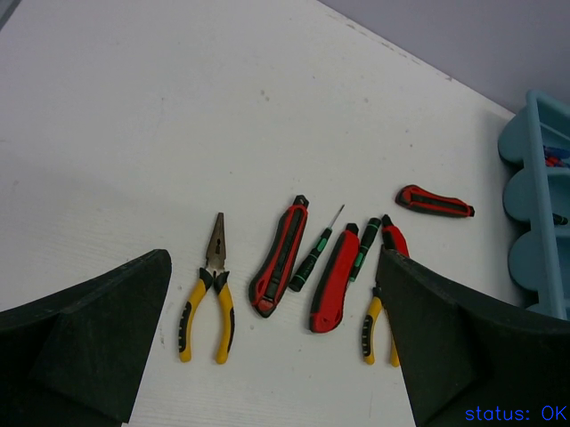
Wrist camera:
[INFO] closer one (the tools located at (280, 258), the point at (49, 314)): The point at (49, 314).
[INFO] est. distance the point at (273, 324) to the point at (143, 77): 0.333 metres.
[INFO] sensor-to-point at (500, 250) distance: 0.598 metres.
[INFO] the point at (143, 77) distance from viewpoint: 0.419 metres.
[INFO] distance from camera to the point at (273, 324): 0.400 metres.
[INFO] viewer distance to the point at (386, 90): 0.592 metres.
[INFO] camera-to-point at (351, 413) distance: 0.408 metres.
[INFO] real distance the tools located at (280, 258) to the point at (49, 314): 0.332 metres.
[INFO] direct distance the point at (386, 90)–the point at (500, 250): 0.339 metres.
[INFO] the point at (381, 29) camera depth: 0.619 metres.
